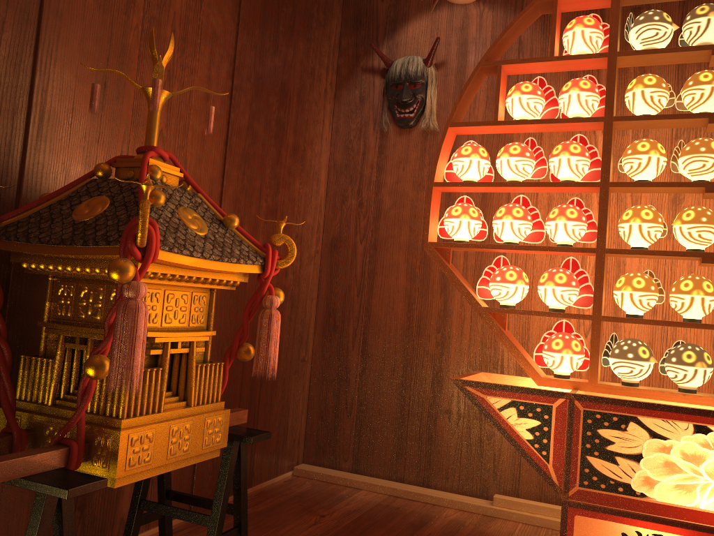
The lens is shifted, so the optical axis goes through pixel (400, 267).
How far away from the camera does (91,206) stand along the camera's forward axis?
1.46 m

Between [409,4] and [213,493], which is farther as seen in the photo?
[409,4]

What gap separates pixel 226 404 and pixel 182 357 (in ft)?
3.19

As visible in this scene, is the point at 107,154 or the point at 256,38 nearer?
the point at 107,154

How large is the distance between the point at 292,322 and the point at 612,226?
150cm

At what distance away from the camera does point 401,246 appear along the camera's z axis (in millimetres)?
2959

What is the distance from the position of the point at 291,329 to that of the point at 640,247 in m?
1.61

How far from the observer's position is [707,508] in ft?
5.69

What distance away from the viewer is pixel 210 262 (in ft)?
4.90

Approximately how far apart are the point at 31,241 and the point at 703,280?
1854 mm

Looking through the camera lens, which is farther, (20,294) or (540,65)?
(540,65)

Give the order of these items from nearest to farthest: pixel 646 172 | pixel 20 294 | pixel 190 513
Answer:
pixel 20 294 < pixel 190 513 < pixel 646 172

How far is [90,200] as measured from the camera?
1.47 metres

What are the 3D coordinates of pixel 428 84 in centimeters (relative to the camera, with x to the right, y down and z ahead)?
(13, -87, 293)

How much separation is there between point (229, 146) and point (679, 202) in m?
1.82

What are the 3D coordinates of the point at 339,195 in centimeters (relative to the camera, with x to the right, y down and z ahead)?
(-31, -37, 311)

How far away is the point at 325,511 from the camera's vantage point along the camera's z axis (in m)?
2.47

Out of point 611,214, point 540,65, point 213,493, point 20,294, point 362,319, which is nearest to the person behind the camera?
point 20,294

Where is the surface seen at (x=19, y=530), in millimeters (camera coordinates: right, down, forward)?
(-1019, 703, 1651)

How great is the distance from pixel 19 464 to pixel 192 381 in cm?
42

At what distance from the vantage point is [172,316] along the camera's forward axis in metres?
1.53

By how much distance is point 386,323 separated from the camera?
2.95 metres

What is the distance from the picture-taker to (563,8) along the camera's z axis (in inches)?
86.7
